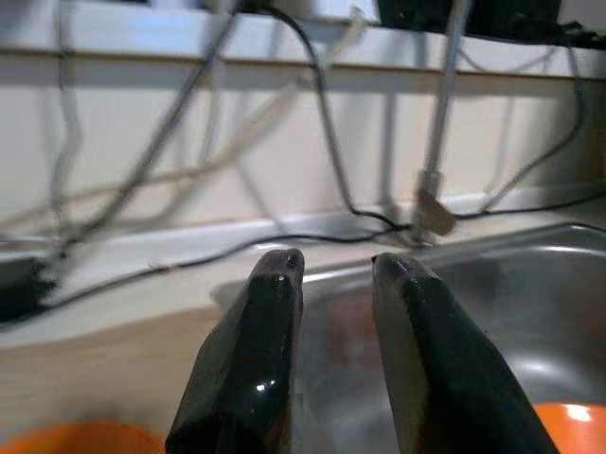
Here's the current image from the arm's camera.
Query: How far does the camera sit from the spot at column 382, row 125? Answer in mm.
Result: 465 mm.
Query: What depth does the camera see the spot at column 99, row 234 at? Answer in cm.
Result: 37.5 cm.
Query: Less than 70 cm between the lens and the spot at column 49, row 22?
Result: Yes.
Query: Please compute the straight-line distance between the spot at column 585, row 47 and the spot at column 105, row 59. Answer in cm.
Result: 60.5 cm.
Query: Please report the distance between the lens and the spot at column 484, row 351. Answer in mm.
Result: 62 mm.
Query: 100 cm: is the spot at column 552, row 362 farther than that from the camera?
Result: No.
